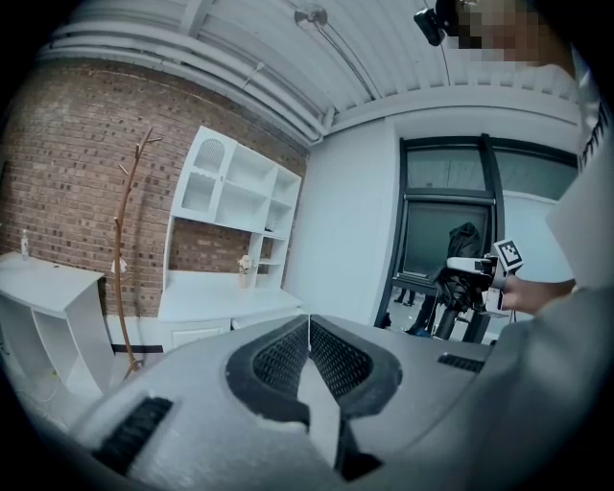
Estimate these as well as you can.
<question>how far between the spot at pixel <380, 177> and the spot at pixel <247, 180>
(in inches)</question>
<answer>48.0</answer>
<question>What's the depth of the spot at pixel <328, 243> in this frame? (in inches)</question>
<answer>56.5</answer>
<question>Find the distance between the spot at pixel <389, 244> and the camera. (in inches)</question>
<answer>43.2</answer>
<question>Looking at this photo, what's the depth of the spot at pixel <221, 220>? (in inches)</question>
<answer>44.9</answer>
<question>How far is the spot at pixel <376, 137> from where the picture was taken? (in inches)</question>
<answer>47.5</answer>
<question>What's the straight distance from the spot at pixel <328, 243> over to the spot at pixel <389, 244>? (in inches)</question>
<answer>22.6</answer>
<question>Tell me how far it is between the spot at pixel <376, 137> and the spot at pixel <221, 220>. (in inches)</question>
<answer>67.3</answer>
